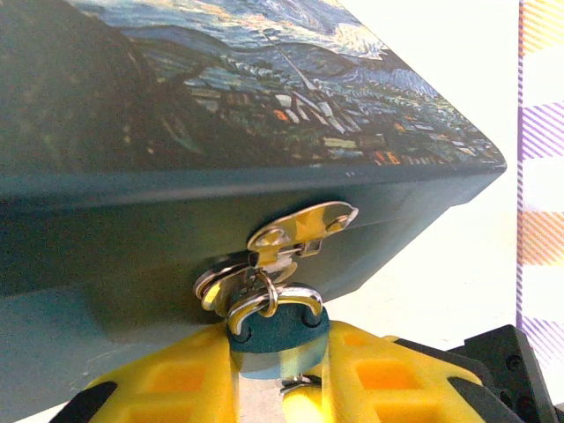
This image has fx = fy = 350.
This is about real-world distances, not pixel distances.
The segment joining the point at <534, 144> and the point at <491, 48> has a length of 21.0 centimeters.
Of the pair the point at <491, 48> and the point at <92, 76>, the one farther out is the point at <491, 48>.
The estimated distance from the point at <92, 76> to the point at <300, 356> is 6.9 centimeters.
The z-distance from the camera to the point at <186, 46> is 7.1 centimeters.
